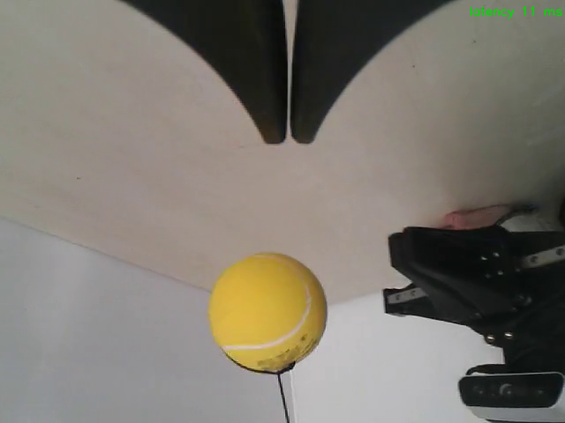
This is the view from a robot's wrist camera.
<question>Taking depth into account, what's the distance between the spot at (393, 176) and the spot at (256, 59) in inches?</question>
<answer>Around 20.2 inches.</answer>
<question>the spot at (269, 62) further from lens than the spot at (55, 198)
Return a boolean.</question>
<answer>False</answer>
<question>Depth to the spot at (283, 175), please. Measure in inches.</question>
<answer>Around 21.2 inches.</answer>
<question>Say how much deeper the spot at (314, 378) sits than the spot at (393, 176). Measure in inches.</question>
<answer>Around 17.1 inches.</answer>
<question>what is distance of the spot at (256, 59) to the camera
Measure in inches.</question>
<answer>Around 3.0 inches.</answer>
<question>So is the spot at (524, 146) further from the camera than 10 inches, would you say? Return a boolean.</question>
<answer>True</answer>
